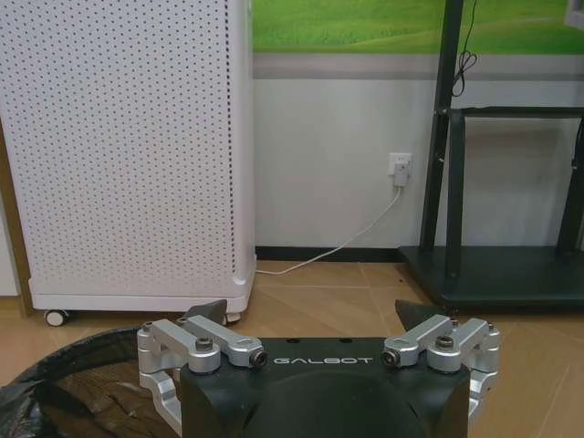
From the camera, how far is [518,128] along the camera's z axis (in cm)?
130.7

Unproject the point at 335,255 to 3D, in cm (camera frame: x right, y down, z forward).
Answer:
(17.0, 12.4, 144.5)

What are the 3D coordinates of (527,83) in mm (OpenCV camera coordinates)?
(840, -504, 1269)

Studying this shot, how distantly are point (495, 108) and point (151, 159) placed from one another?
0.939m

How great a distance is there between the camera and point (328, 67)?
1268 millimetres

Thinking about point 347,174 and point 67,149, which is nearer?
point 67,149

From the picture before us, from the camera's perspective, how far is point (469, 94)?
1.284 m

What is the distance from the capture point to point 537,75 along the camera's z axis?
1.261m

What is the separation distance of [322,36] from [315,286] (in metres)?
0.870

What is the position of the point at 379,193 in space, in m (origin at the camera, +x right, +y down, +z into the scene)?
(0.332, -0.117, 1.386)

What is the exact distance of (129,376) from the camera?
19.07 inches

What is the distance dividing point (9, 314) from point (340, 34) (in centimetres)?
135.0

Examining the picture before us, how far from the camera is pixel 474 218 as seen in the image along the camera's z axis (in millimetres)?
1401

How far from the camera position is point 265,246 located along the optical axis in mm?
1448

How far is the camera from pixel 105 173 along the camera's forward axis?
0.847 m

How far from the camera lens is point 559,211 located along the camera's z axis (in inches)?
54.61

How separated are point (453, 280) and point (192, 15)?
38.93 inches

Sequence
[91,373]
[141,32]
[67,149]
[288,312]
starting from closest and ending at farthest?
1. [91,373]
2. [141,32]
3. [67,149]
4. [288,312]

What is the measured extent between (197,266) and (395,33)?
1.028 metres

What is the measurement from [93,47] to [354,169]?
90.7 cm

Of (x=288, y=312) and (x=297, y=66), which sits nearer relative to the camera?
(x=288, y=312)

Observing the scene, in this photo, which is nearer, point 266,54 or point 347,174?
point 266,54

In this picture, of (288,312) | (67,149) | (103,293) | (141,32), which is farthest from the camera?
(288,312)
